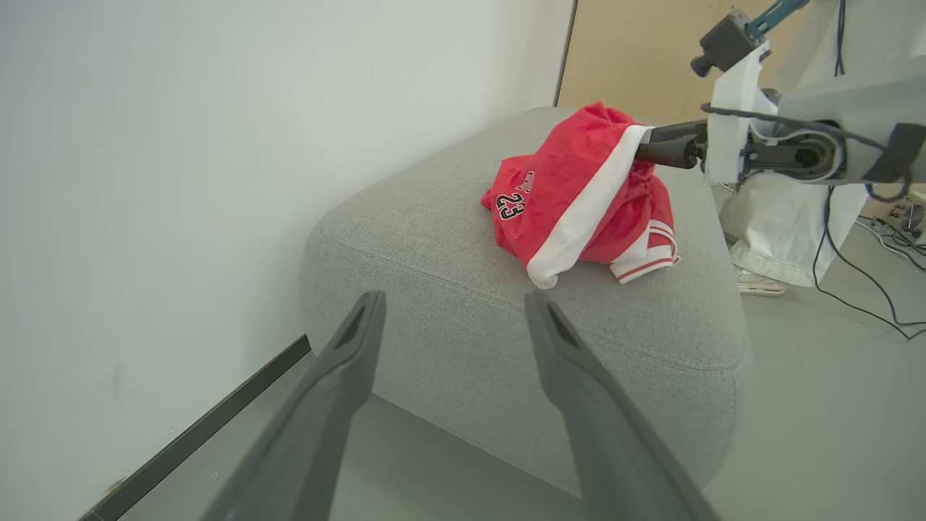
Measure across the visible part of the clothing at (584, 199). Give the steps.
Actual size ≈ 16.5 cm
Edges: (493, 223), (659, 180)
Size in the image = sqrt((659 - 493)^2 + (223 - 180)^2) = 171 px
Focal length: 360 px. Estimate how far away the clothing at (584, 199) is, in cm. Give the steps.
Distance = focal length * actual size / size in the image = 360 * 16.5 / 171 = 34.7 cm
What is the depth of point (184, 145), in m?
0.376
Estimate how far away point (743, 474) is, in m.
0.552
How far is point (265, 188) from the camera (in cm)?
48.5
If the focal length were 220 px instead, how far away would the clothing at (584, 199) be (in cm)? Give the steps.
Distance = focal length * actual size / size in the image = 220 * 16.5 / 171 = 21.2 cm
